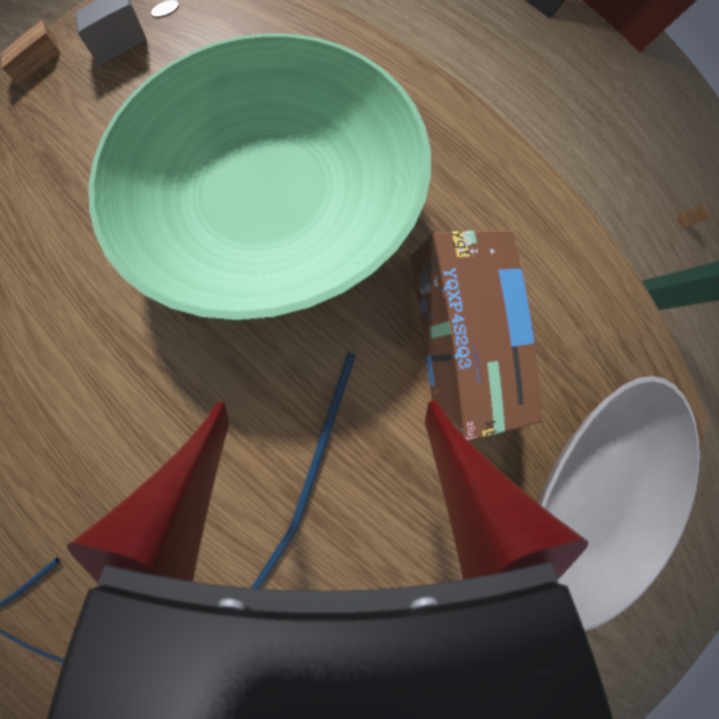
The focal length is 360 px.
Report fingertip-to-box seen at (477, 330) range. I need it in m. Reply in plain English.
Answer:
I'd put it at 0.071 m.
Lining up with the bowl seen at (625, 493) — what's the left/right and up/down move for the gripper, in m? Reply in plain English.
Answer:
I'd say 0.207 m right and 0.095 m down.
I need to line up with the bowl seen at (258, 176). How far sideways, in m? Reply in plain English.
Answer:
Looks like 0.035 m left.
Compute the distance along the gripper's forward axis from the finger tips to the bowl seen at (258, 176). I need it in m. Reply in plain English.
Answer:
0.100 m or so.
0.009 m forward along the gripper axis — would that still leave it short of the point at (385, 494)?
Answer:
Yep
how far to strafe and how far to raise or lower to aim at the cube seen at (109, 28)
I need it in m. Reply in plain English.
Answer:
Needs 0.149 m left and 0.203 m up to point at the cube seen at (109, 28).
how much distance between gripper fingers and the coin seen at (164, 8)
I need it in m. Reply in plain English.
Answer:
Distance is 0.330 m.
